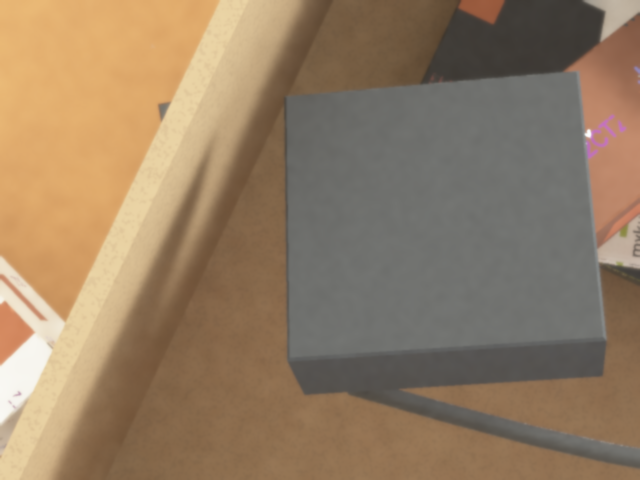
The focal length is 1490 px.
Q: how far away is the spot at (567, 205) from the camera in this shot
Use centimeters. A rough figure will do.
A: 39 cm.
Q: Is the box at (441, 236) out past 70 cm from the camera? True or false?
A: False.
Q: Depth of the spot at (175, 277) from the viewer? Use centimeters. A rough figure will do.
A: 50 cm.
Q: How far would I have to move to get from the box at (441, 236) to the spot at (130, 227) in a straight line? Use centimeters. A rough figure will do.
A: 8 cm.
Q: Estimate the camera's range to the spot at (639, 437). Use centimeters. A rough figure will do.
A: 58 cm.
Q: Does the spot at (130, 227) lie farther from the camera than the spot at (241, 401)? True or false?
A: False.
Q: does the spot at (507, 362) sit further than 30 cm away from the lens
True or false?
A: True.
